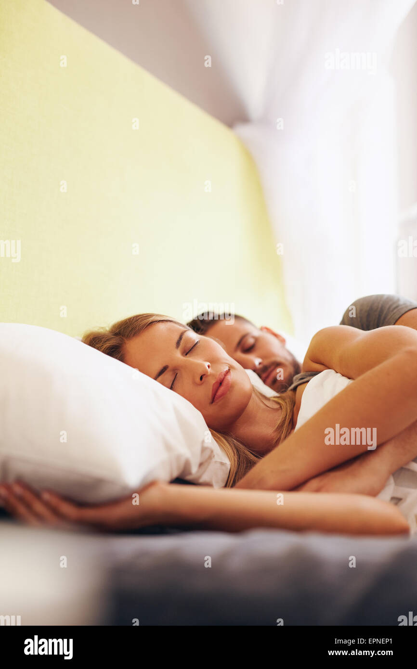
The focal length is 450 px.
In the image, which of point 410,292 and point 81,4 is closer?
point 81,4

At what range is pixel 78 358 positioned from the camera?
2.13 ft

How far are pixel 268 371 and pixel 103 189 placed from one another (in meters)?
0.75

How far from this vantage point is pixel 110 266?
1.39 m

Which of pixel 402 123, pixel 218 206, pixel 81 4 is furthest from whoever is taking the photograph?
pixel 402 123

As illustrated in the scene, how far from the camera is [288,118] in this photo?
2355 millimetres

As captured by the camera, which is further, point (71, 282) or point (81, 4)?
point (81, 4)

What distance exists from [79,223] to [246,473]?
33.7 inches

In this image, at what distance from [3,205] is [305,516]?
0.91m

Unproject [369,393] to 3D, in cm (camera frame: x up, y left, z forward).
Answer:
(-8, -23, 64)

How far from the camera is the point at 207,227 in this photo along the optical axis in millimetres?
1978

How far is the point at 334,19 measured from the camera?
1.77 metres

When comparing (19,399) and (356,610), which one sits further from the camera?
(19,399)

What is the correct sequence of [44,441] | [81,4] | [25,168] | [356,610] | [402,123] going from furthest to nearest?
[402,123] > [81,4] > [25,168] > [44,441] > [356,610]

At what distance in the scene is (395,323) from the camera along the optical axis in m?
1.06

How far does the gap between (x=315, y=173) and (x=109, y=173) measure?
1.47 metres

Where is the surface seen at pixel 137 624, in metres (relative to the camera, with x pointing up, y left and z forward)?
(-0.30, 0.07, 0.47)

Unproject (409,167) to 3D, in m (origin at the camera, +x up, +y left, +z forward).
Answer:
(1.00, -1.21, 2.71)

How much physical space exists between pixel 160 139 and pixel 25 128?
71 cm

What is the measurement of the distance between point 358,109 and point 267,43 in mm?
949

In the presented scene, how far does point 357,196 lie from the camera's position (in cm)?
294

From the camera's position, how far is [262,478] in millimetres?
655

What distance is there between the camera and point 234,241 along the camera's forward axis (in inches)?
85.7
